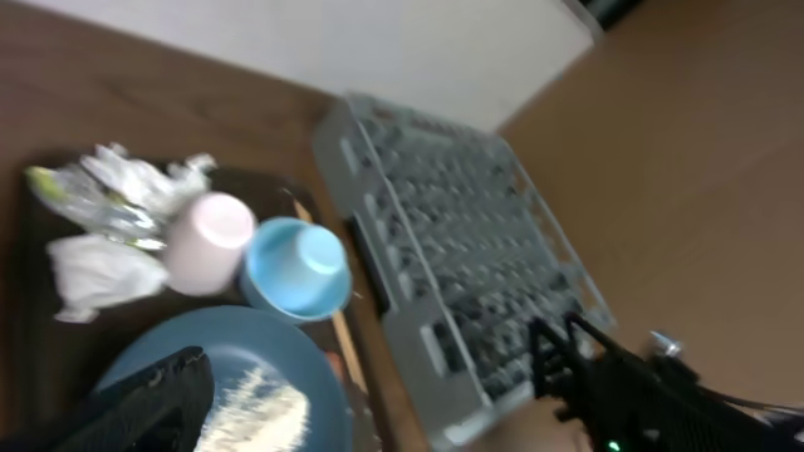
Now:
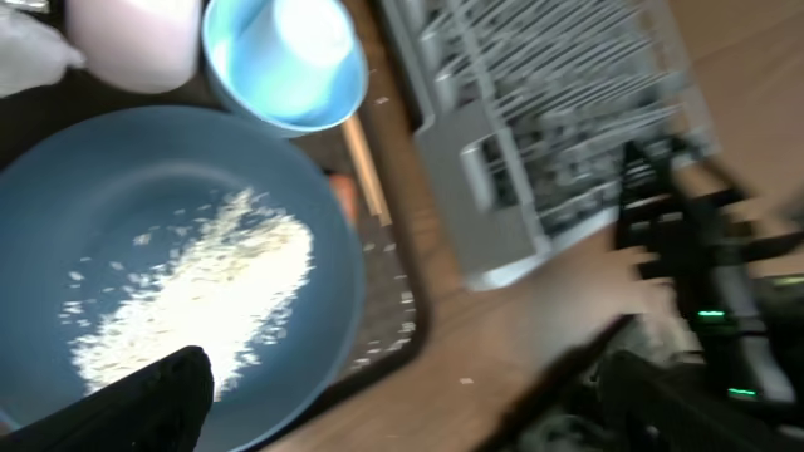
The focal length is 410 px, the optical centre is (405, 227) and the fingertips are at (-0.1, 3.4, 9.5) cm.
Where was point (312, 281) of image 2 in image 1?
[305, 441]
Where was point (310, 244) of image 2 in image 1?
[305, 408]
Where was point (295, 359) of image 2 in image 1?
out of view
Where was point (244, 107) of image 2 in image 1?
[268, 303]
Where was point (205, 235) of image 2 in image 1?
[229, 402]
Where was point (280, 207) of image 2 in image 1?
[284, 379]
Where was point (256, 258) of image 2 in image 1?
[266, 420]
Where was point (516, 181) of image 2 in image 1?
[462, 350]
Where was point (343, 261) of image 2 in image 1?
[334, 422]
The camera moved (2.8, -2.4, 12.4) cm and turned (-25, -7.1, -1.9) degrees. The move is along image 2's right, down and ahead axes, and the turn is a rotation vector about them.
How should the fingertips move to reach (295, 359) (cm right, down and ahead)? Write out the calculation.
In image 1: out of view, so can't triangulate
Estimated depth ≈ 28.2 cm
Right of the camera = (x − centre x) × depth / focal length = (295 − 405) × 28.2 / 410 = -7.6 cm
Down from the camera = (y − centre y) × depth / focal length = (359 − 227) × 28.2 / 410 = 9.1 cm
Offset = (right, down, depth) − fingertips = (-7.6, 9.1, 28.2) − (-0.1, 3.4, 9.5) = (-7.5, 5.7, 18.7) cm
Is that point where the fingertips would close? no
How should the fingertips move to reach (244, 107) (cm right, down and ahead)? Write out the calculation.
In image 1: (268, 303)
Lens distortion: small
Without the rotation = (268, 303) rotated by (25, 7.1, 1.9) degrees = (322, 117)
Shift in x = 322 − 244 = 78 px
Pixels from centre = 322 − 405 = -83 px
Depth = (focal length × move right − pixels from centre × move ahead) / shift = (410 × 2.8 − (-83) × 12.4) / 78 = (1148 − (-1029.2)) / 78 = 2177.2 / 78 = 27.9 cm
Right of the camera = (x − centre x) × depth / focal length = (244 − 405) × 27.9 / 410 = -11.0 cm
Down from the camera = (y − centre y) × depth / focal length = (107 − 227) × 27.9 / 410 = -8.2 cm
Offset = (right, down, depth) − fingertips = (-11.0, -8.2, 27.9) − (-0.1, 3.4, 9.5) = (-10.9, -11.6, 18.4) cm
Is that point where the fingertips would close? no
